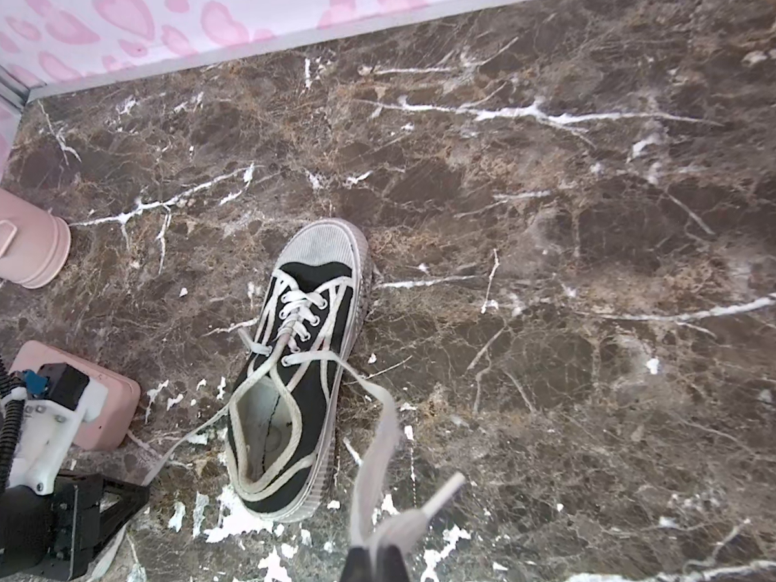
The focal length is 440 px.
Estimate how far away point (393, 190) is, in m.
0.42
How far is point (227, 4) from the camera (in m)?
0.52
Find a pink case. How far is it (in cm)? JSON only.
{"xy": [113, 429], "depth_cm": 43.1}
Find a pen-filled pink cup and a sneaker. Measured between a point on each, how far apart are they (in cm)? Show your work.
Pen-filled pink cup: at (6, 238), depth ≈ 47.8 cm
Sneaker: at (285, 396), depth ≈ 32.2 cm
Offset in the image plane ≈ 36.7 cm
Depth offset = 47.8 − 32.2 = 15.6 cm
Distance = √(offset in the image plane² + depth offset²) = √(36.7² + 15.6²) = 39.9 cm
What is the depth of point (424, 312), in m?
0.38
